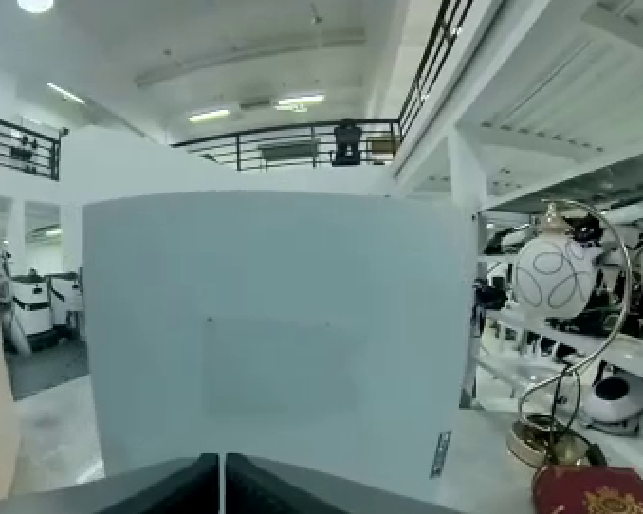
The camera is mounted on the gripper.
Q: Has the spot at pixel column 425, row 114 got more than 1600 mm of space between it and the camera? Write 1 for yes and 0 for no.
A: 1
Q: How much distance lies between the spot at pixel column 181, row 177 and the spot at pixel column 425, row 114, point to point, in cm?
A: ~308.1 cm
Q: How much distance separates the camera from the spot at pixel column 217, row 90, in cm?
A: The spot at pixel column 217, row 90 sits about 694.1 cm away.
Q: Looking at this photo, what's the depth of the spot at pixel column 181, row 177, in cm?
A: It's about 363.3 cm away.
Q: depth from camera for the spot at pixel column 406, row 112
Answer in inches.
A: Roughly 192.6 in.
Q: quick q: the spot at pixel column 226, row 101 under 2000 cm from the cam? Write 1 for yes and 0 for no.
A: 1
